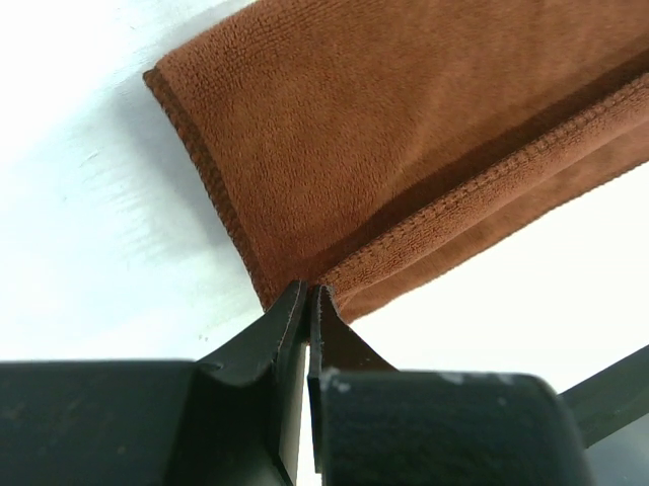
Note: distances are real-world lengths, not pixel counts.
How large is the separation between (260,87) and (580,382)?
1.160ft

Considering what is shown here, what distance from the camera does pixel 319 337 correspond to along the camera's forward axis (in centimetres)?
9.1

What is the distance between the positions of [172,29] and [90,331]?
0.123 m

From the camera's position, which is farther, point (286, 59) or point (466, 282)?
point (466, 282)

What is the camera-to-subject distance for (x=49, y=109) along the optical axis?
124 millimetres

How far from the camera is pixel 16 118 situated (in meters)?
0.122

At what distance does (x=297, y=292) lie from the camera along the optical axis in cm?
13.0

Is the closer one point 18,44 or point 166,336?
point 18,44

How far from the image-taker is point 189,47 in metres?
0.123

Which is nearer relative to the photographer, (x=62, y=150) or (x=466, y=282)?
(x=62, y=150)

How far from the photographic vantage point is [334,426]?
30mm

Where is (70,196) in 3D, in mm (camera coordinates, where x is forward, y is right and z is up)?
(138, -88, 18)

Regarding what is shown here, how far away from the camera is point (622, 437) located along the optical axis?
1.421 feet

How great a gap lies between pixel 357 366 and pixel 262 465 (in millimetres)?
24

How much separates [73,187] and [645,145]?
0.830 feet

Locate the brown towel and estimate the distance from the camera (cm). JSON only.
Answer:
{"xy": [406, 132], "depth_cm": 15.3}

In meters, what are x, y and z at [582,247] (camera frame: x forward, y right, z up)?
(0.242, 0.159, 0.000)

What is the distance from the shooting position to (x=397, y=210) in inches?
6.46
